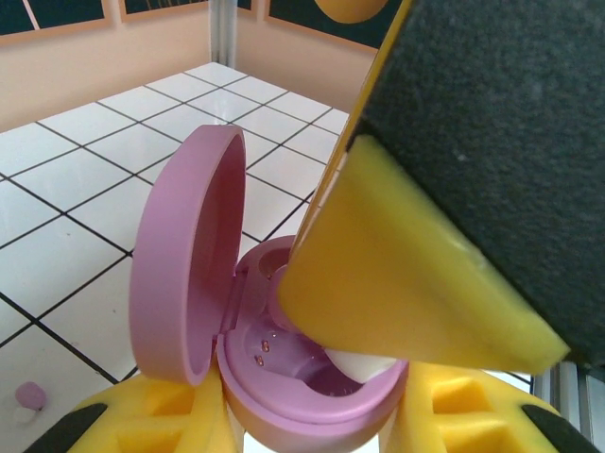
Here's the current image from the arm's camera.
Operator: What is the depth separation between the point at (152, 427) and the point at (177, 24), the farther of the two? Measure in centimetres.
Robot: 65.3
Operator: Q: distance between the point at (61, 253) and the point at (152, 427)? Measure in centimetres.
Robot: 38.3
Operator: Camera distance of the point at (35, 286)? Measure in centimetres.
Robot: 34.1
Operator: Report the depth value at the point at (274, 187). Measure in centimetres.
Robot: 50.8
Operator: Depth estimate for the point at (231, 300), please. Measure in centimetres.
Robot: 8.6
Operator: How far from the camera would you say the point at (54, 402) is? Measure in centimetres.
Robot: 27.3
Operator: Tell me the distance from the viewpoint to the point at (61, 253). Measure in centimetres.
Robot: 37.3
